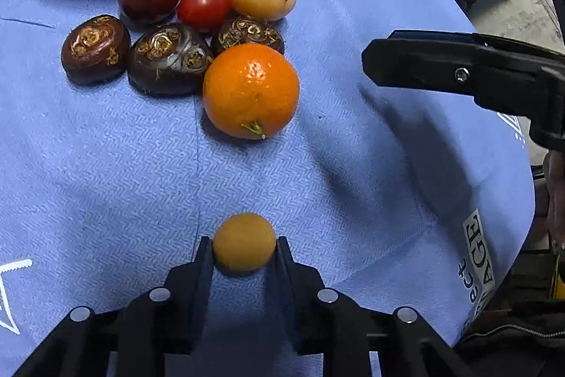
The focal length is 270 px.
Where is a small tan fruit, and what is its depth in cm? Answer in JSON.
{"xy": [242, 242], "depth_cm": 10.9}
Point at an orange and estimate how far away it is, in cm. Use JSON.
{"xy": [251, 91], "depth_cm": 10.6}
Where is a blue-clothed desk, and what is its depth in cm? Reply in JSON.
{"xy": [69, 159], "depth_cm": 11.9}
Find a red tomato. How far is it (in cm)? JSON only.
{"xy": [203, 7], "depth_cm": 12.6}
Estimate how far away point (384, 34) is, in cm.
18.7
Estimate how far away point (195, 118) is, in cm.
13.8
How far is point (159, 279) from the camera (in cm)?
12.0
